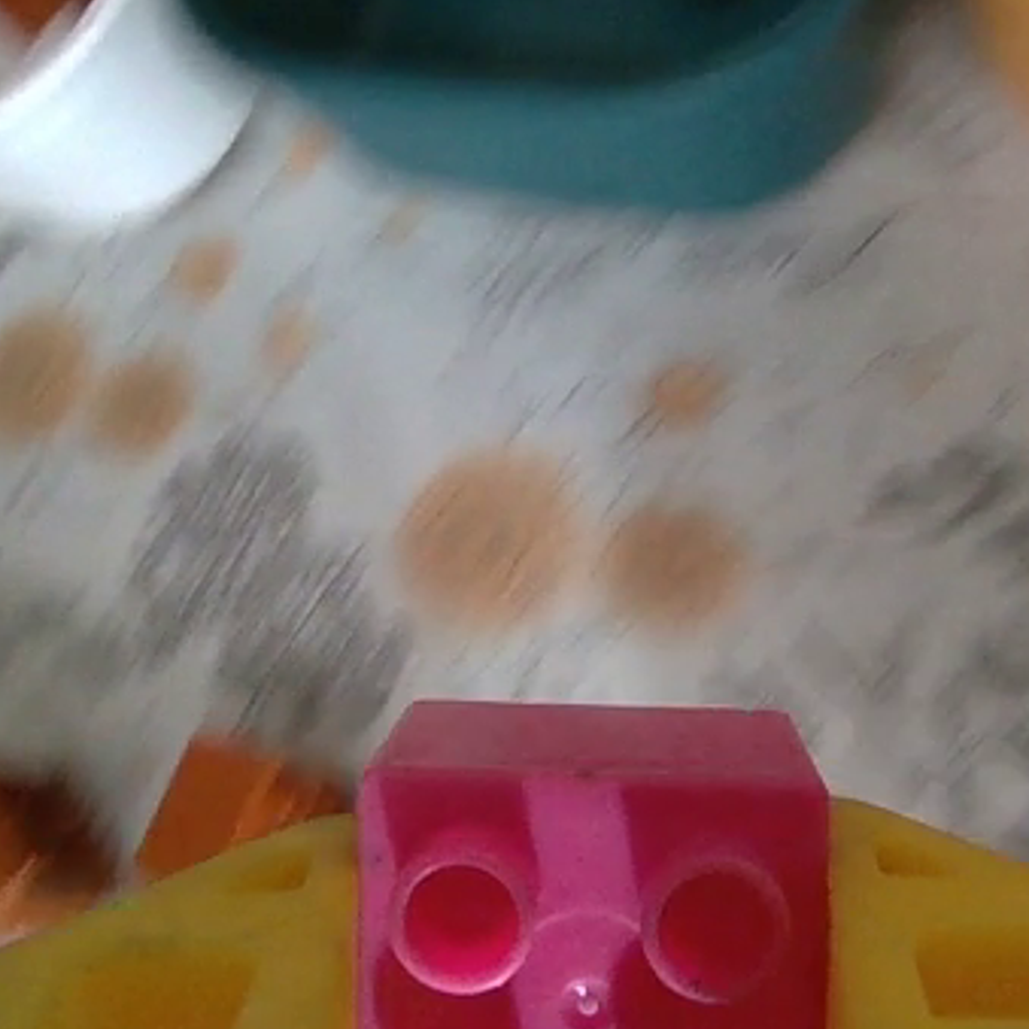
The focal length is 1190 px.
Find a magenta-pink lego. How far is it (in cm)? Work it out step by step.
Location: (596, 893)
Edges: (359, 928), (827, 928)
Size in pixels = 827 - 359 = 468 px
Actual size ≈ 2.9 cm
Distance = focal length · actual size / size in pixels = 1190 · 2.9 / 468 = 7.4 cm
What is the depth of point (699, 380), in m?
0.258
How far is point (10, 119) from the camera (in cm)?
26.2
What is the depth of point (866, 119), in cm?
26.5
